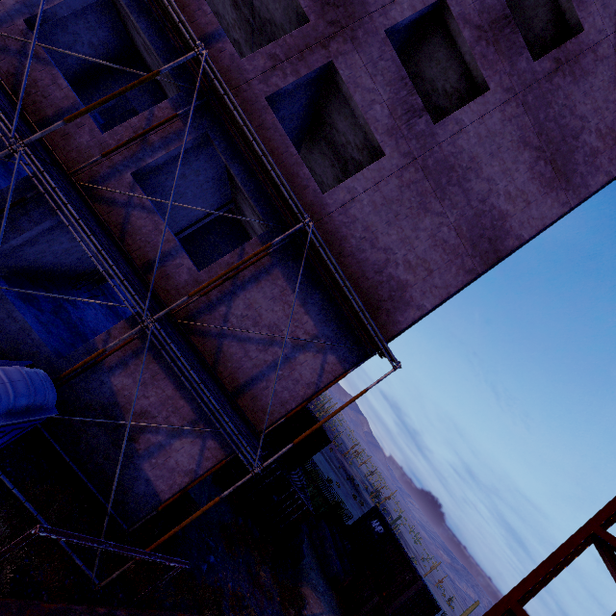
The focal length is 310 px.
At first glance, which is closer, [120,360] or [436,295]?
[120,360]

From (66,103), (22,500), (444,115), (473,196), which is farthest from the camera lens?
(444,115)

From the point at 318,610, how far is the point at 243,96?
2209cm

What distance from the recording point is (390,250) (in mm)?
9008

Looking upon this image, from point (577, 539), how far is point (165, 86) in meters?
23.7

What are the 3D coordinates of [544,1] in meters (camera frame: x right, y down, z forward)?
(8.13, -10.55, 10.60)

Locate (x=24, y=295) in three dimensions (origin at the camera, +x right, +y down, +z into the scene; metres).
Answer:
(-8.86, -0.41, 9.62)

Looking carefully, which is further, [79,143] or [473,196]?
[473,196]

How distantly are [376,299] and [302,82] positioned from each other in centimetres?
645

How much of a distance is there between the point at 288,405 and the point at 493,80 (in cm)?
1148

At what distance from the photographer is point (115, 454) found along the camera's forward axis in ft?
26.1

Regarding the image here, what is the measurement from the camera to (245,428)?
7.68 meters

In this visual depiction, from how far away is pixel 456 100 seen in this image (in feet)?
36.1

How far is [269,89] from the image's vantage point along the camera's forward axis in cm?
819

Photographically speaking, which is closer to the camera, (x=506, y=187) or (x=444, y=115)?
(x=506, y=187)

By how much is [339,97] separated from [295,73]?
7.21ft

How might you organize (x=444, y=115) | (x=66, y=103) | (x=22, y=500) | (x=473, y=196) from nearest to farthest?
1. (x=22, y=500)
2. (x=66, y=103)
3. (x=473, y=196)
4. (x=444, y=115)

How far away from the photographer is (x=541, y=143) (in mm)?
9734

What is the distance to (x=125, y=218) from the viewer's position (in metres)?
7.73

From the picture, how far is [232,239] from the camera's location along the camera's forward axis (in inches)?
779

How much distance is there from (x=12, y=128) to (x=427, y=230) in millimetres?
9731

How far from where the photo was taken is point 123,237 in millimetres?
7738

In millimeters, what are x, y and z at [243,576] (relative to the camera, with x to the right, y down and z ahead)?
(-2486, 10410, 11961)
